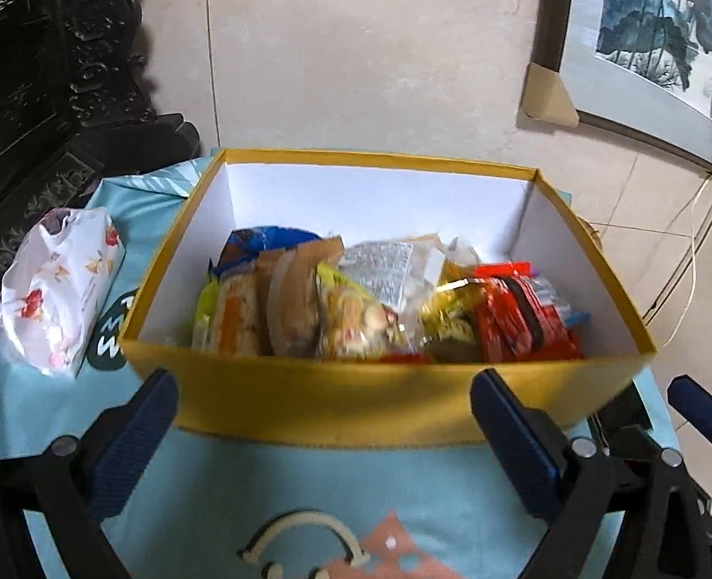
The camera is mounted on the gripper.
The 3D distance between the yellow box seen at column 382, row 400 and the white floral tissue pack seen at column 55, row 289 comes to 29.6 centimetres.
In camera coordinates, the spot at pixel column 542, row 215 has a depth of 32.8 centimetres.
The scene depth at the light blue cloth seen at column 218, row 487 is 21.5 centimetres.
Measured from the camera, the yellow box seen at column 382, row 400 is 18.2 centimetres away.
The camera is separated from the white floral tissue pack seen at column 55, row 289 by 24.4 centimetres.
The image puts the spot at pixel column 382, row 434 at a depth of 22.0 centimetres.
The depth of the spot at pixel column 509, row 333 is 23.6 centimetres.
The spot at pixel column 569, row 61 lies at roughly 39.3 centimetres from the camera.
